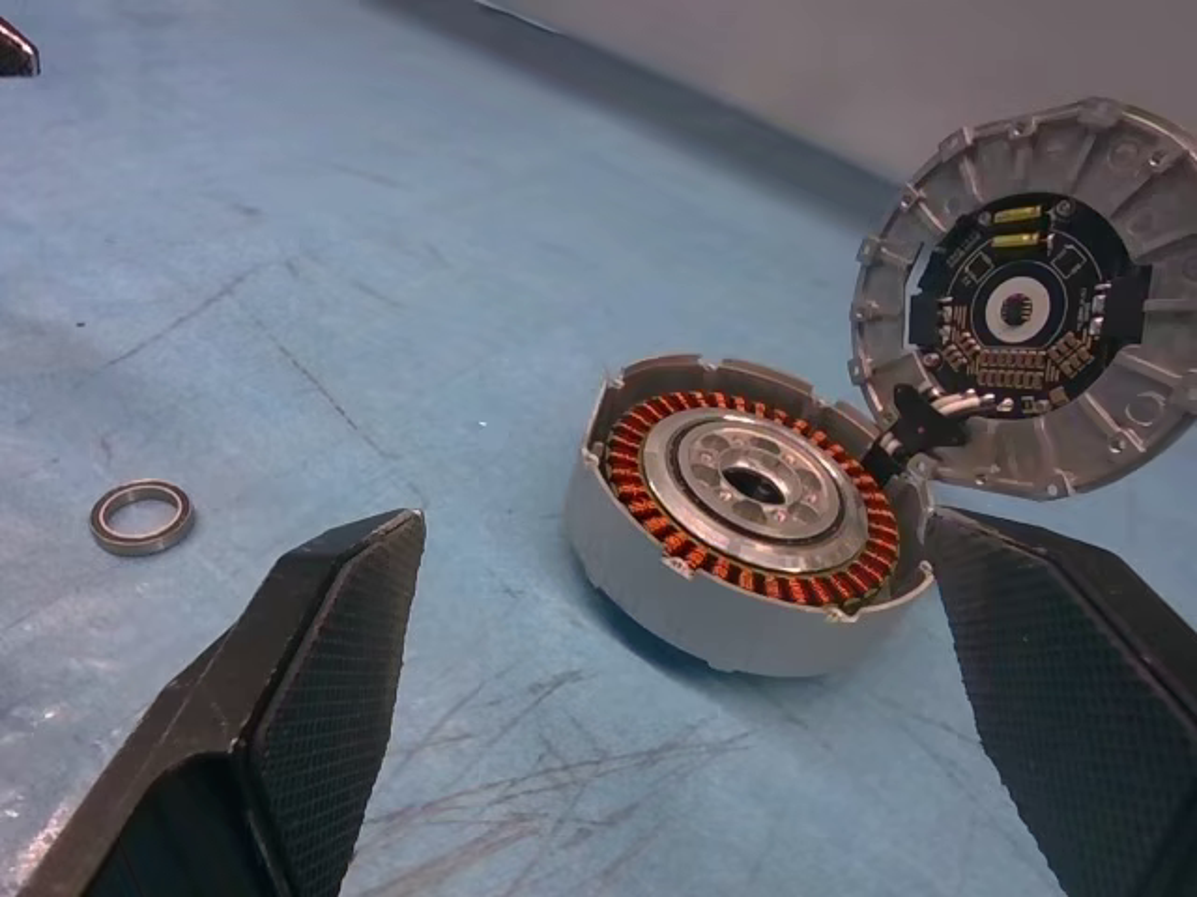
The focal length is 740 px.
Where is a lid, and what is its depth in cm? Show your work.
Pixel: (1044, 228)
Endpoints: (1023, 116), (1023, 494)
Size in pixels = 494 - 116 = 378 px
True size ≈ 9.0 cm
Distance from the camera = focal length · true size / size in pixels = 740 · 9.0 / 378 = 17.6 cm
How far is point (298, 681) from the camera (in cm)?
6.6
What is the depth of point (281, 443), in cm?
20.0
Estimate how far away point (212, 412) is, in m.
0.20
